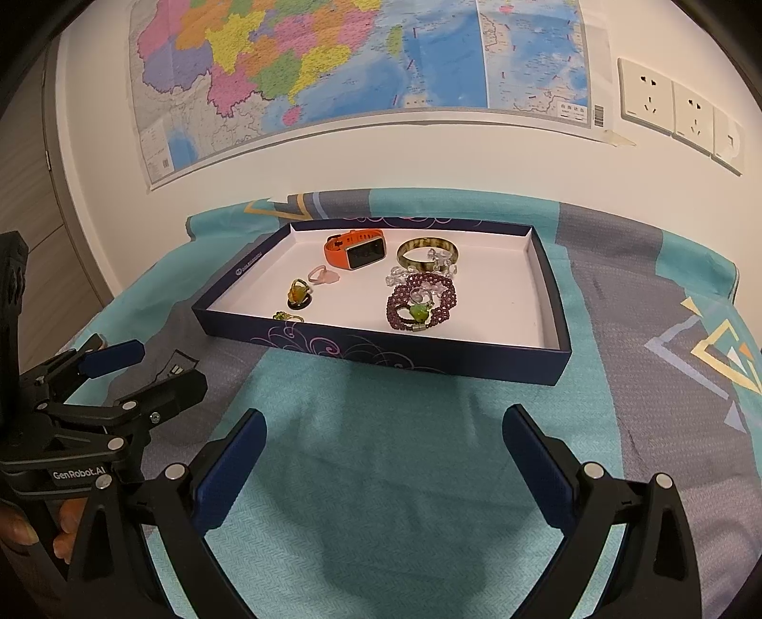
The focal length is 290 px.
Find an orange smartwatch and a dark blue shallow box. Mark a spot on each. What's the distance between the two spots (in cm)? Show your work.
Orange smartwatch: pixel (355, 248), depth ~ 27.5 cm
Dark blue shallow box: pixel (381, 350), depth ~ 18.2 cm
Offset in the image plane ~ 9.5 cm
Depth offset = 27.5 - 18.2 = 9.3 cm
Straight-line distance = sqrt(offset in the image plane**2 + depth offset**2) = sqrt(9.5**2 + 9.3**2) = 13.3 cm
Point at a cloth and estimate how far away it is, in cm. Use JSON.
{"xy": [405, 476], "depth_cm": 13.5}
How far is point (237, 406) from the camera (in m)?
0.179
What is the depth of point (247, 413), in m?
0.100
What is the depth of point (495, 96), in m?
0.247
